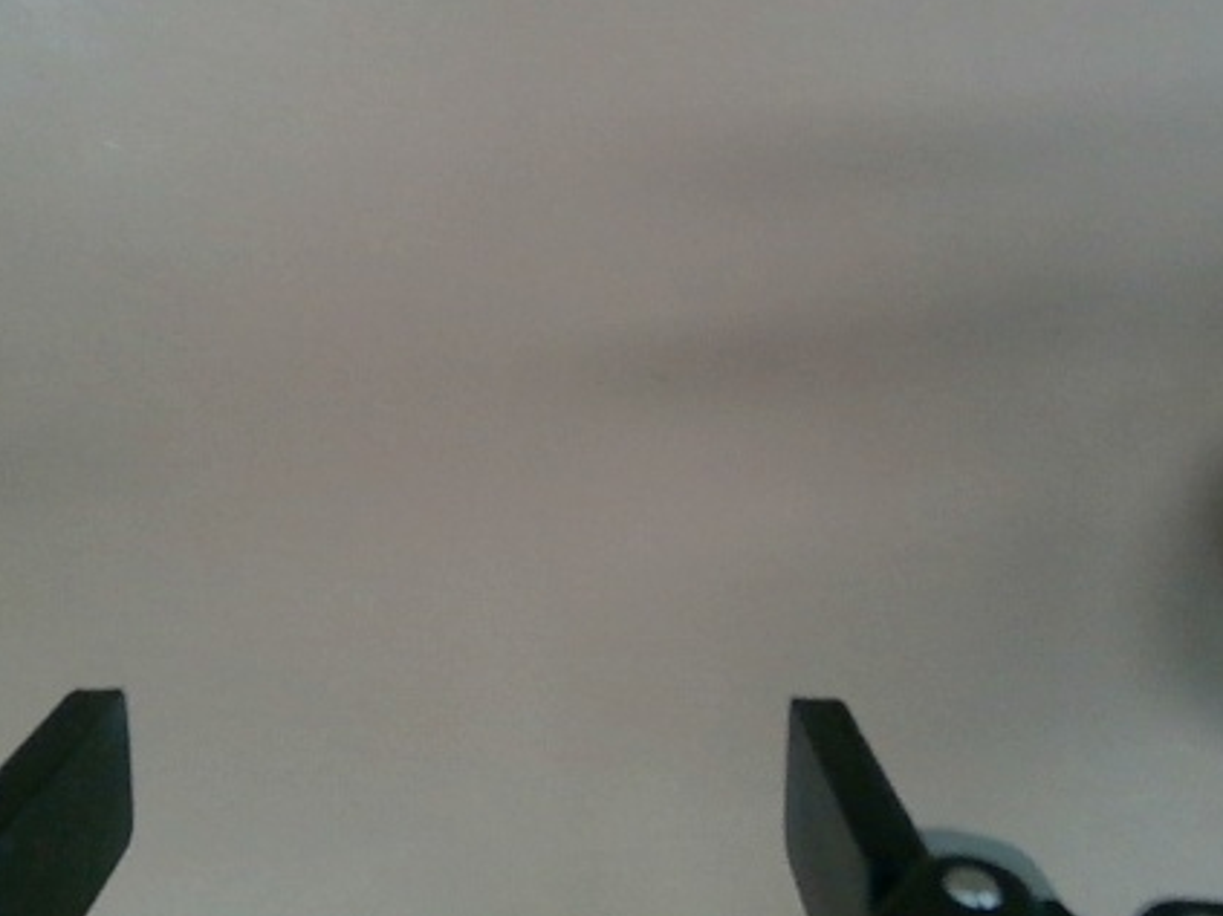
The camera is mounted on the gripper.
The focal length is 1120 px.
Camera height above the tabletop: 513 millimetres
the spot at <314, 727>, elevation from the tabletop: 0 millimetres
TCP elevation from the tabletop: 372 millimetres
